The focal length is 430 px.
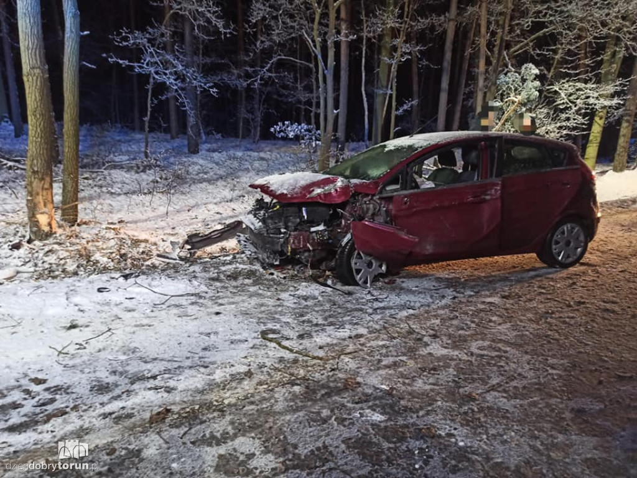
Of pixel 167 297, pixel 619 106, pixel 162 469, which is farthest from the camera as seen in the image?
pixel 619 106

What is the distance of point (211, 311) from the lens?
4.75m

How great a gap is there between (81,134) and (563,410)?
1004 inches

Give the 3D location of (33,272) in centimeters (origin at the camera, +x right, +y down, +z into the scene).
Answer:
(-382, 45, 576)

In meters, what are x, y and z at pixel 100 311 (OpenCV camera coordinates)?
(-2.38, 0.79, 4.70)

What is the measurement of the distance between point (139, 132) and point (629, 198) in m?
25.4

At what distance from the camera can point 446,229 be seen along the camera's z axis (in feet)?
17.8

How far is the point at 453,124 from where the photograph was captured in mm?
21828

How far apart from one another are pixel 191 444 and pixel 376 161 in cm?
429

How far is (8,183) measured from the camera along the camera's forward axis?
453 inches

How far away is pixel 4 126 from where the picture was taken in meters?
21.5

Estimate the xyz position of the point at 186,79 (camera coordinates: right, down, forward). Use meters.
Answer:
(-4.76, -5.78, 15.58)

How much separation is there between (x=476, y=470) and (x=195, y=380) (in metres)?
2.09

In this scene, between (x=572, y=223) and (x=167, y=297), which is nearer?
(x=167, y=297)

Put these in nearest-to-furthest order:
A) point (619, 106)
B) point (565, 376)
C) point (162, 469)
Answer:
point (162, 469), point (565, 376), point (619, 106)

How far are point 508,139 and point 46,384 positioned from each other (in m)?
5.81

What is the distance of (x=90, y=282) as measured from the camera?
5.47m

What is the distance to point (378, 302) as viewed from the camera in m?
5.02

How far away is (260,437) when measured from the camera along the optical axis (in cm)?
272

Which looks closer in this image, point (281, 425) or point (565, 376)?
point (281, 425)

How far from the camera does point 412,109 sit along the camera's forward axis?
27.7 metres

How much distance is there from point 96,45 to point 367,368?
97.9ft
